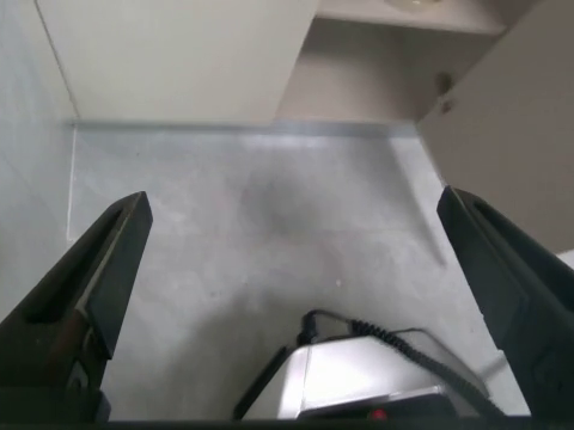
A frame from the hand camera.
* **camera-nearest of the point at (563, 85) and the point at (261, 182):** point at (563, 85)
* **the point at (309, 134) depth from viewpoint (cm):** 102.0
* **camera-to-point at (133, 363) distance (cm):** 71.5
